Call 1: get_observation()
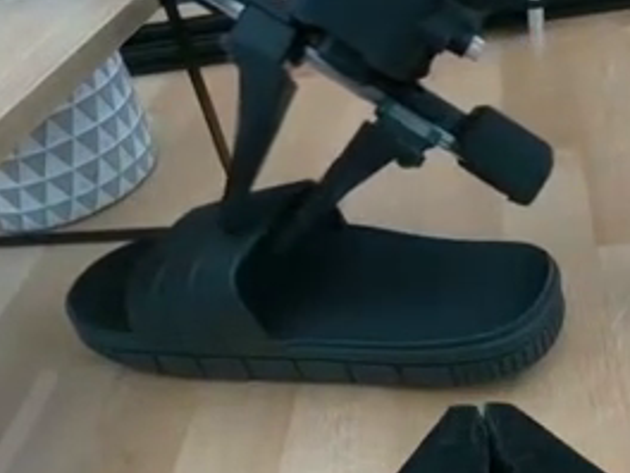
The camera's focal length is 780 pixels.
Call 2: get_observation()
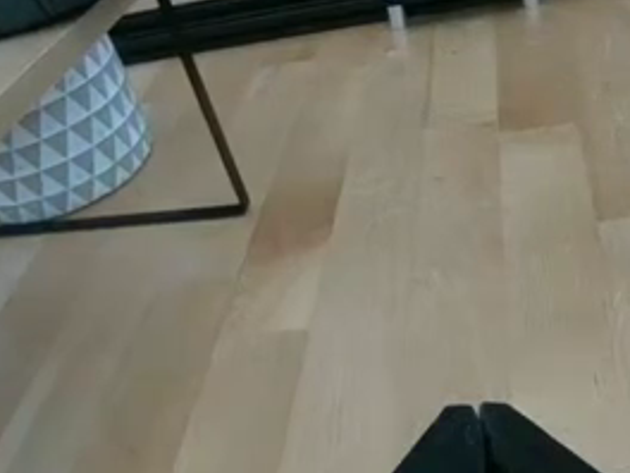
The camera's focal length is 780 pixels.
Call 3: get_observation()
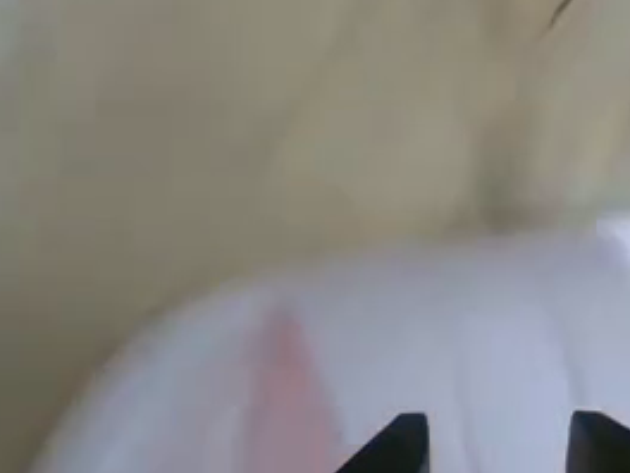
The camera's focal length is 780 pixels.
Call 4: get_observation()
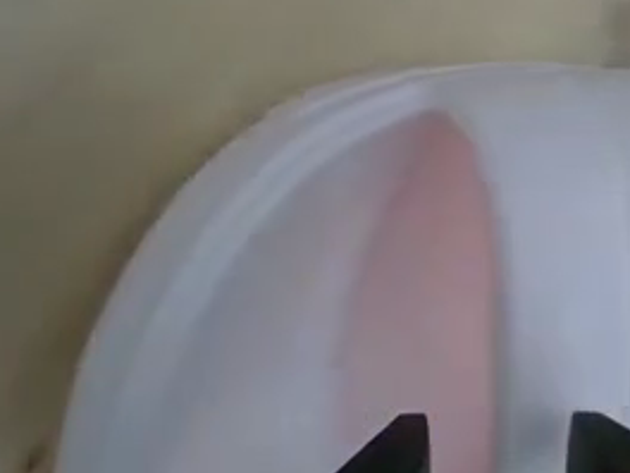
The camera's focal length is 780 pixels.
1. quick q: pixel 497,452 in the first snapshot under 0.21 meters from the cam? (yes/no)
Yes.
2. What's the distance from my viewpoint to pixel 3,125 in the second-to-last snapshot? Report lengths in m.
0.135
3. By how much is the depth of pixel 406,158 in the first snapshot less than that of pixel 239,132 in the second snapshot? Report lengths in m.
0.234
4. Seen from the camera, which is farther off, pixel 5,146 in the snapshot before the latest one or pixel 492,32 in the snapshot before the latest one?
pixel 492,32 in the snapshot before the latest one
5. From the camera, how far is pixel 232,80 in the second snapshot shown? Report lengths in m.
0.633
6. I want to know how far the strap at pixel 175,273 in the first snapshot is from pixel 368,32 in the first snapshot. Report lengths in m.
0.136
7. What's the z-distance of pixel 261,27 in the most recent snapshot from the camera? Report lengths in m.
0.119
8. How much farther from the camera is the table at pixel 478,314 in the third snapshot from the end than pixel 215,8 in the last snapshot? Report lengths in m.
0.231
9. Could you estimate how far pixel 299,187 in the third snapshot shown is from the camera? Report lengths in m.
0.168
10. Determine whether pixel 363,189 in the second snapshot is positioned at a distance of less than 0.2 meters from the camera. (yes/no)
No.
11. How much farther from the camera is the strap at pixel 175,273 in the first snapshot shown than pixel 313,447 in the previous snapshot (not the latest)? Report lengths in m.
0.199
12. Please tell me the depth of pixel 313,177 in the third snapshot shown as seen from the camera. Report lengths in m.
0.170
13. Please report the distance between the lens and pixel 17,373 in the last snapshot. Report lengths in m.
0.107
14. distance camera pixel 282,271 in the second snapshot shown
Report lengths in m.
0.413
